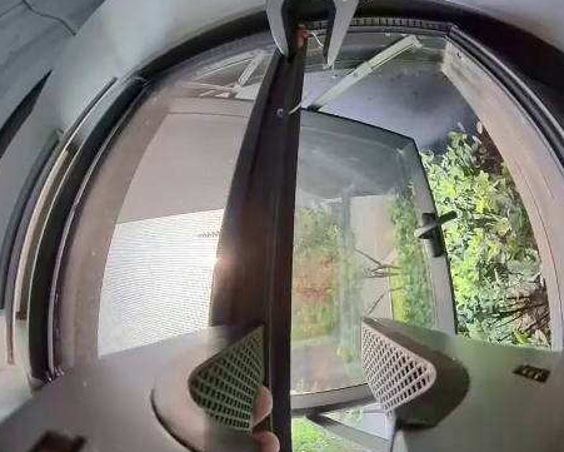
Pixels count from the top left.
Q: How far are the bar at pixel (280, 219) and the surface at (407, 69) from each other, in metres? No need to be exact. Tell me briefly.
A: Best guess: 0.57 m.
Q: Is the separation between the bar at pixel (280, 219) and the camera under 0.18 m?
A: yep
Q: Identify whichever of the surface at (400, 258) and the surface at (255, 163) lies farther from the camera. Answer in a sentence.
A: The surface at (400, 258) is more distant.
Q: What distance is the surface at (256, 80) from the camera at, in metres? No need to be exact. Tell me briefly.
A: 0.43 m.
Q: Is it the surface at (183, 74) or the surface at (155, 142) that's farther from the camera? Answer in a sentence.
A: The surface at (155, 142) is the more distant one.
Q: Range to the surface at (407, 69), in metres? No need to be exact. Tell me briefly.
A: Maybe 0.35 m.
